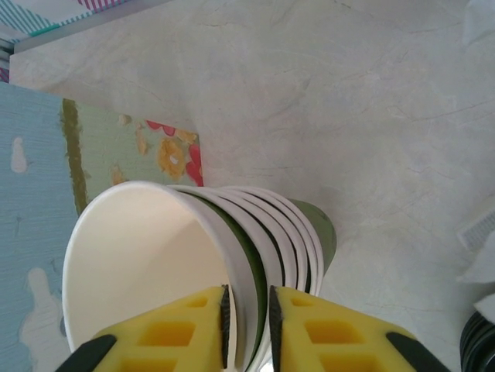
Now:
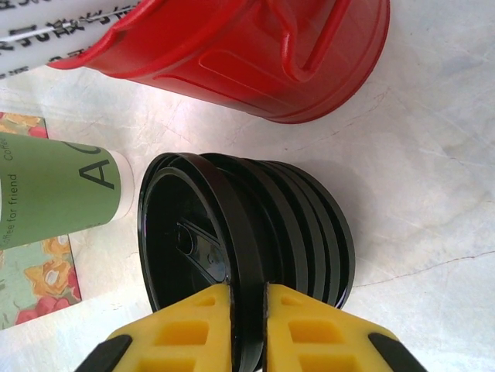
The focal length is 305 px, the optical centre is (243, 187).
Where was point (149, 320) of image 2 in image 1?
on the gripper
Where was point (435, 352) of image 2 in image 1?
out of view
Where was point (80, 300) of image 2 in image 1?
hidden
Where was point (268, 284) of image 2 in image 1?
on the gripper
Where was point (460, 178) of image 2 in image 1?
out of view
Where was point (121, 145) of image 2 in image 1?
[326, 204]
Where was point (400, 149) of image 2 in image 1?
out of view
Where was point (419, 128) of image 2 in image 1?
out of view
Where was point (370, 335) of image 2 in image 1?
on the gripper
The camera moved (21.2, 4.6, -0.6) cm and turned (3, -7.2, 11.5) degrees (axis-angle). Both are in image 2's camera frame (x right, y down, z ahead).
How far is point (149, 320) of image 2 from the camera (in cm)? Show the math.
Match in image 1: it moves with the camera, so can't triangulate
Depth by eye ~ 6.9 cm
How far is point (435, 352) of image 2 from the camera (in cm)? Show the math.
Match in image 1: out of view, so can't triangulate
Depth by eye ~ 13.2 cm
